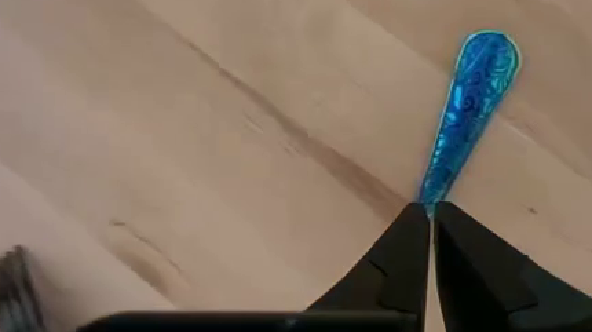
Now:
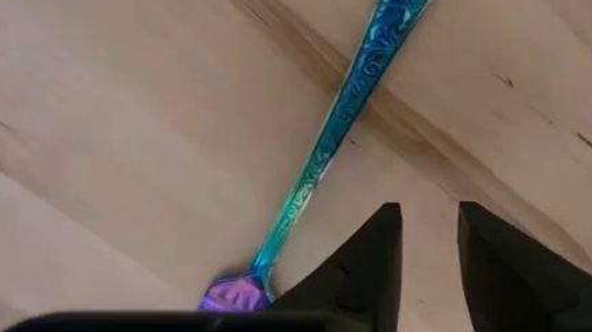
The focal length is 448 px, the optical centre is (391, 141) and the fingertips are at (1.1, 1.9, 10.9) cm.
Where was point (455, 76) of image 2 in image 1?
[491, 211]
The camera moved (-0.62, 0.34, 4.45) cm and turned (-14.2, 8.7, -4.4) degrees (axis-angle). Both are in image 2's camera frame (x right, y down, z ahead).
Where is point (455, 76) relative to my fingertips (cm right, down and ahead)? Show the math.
Same point in image 1: (491, 211)
Lens distortion: small
Corrected for the turn = (491, 211) rotated by (14.2, -8.7, 4.4) degrees = (419, 104)
Parallax in x = 419 - 455 = -36 px
Pixels from centre = 419 - 391 = 28 px
Depth = (focal length * move right - pixels from centre * move ahead) / parallax = (448 * (-0.62) - 28 * 4.45) / (-36) = (-277.76 - 124.6) / (-36) = -402.36 / (-36) = 11.2 cm
Right of the camera = (x - centre x) * depth / focal length = (455 - 391) * 11.2 / 448 = 1.6 cm
Down from the camera = (y - centre y) * depth / focal length = (76 - 141) * 11.2 / 448 = -1.6 cm
Offset = (right, down, depth) - fingertips = (1.6, -1.6, 11.2) - (1.1, 1.9, 10.9) = (0.5, -3.5, 0.3) cm
Between the fingers? no
